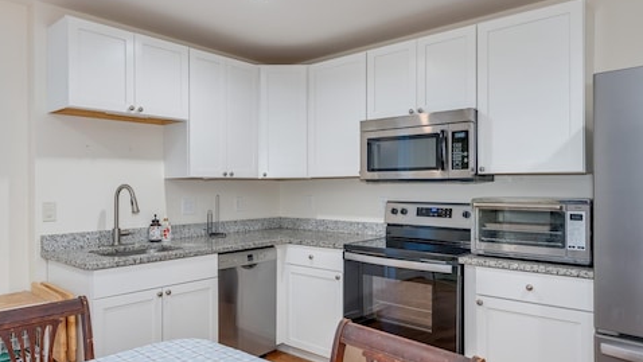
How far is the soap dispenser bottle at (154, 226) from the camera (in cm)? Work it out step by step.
Edges: (155, 214), (155, 242)
Real size: about 19.4 cm
Size in the image = 242 - 214 = 28 px
Focal length: about 460 px
Distance from the camera = focal length * real size / size in the image = 460 * 19.4 / 28 = 318.7 cm
